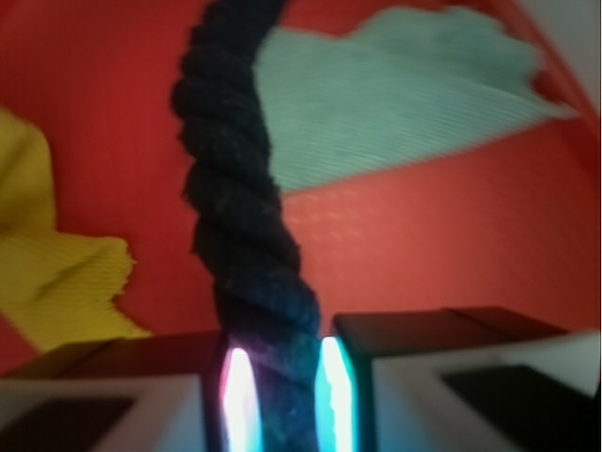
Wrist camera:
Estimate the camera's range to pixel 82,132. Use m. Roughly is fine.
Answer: around 0.11 metres
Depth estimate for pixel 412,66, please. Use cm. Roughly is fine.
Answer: around 12 centimetres
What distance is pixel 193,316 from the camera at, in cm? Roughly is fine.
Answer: around 13 centimetres
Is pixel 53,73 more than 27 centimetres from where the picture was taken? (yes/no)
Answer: no
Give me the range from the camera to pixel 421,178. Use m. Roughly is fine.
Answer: around 0.13 metres
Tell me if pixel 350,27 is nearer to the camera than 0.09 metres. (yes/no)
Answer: no
